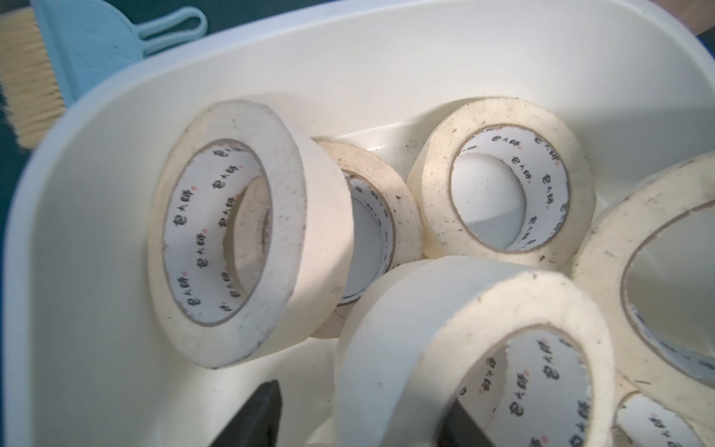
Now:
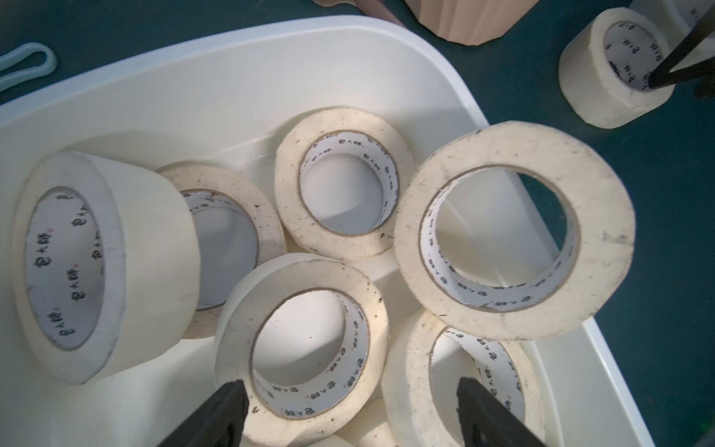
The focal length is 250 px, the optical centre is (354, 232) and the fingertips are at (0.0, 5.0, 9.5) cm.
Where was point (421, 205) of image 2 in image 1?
[643, 228]
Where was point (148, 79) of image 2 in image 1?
[326, 31]
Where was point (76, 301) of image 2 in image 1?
[201, 269]
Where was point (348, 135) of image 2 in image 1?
[511, 131]
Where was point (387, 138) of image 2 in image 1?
[561, 139]
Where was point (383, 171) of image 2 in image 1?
[537, 181]
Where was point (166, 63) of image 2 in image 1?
[355, 14]
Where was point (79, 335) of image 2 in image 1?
[208, 309]
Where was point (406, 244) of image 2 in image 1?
[597, 275]
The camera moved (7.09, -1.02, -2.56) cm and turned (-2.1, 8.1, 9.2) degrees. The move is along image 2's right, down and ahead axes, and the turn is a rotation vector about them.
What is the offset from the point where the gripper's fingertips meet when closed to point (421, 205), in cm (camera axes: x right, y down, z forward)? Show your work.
Match in image 1: (643, 228)
Lens distortion: small
Without the rotation = (643, 228) rotated by (2.1, -8.1, -9.2) degrees = (568, 182)
Parallax in x = 568 - 421 = 147 px
Pixels from centre = 568 - 354 = 214 px
Depth = (focal length * move right - pixels from centre * move ahead) / parallax = (250 * 7.09 - 214 * (-2.56)) / 147 = (1772.5 - (-547.84)) / 147 = 2320.34 / 147 = 15.8 cm
Right of the camera = (x - centre x) * depth / focal length = (421 - 354) * 15.8 / 250 = 4.2 cm
Down from the camera = (y - centre y) * depth / focal length = (205 - 232) * 15.8 / 250 = -1.7 cm
From the fingertips = (right, down, depth) - fingertips = (4.2, -1.7, 15.8) - (0.0, 5.0, 9.5) = (4.2, -6.7, 6.3) cm
Would the fingertips close on that exact spot? no
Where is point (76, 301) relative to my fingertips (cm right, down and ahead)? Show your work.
Match in image 1: (201, 269)
Lens distortion: small
Without the rotation = (201, 269) rotated by (2.1, -8.1, -9.2) degrees = (157, 292)
Parallax in x = 157 - 76 = 81 px
Pixels from centre = 157 - 354 = -197 px
Depth = (focal length * move right - pixels from centre * move ahead) / parallax = (250 * 7.09 - (-197) * (-2.56)) / 81 = (1772.5 - 504.32) / 81 = 1268.18 / 81 = 15.7 cm
Right of the camera ~ -17.5 cm
Down from the camera ~ 4.0 cm
From the fingertips = (right, down, depth) - fingertips = (-17.5, 4.0, 15.7) - (0.0, 5.0, 9.5) = (-17.5, -1.0, 6.2) cm
Would the fingertips close on that exact spot? no
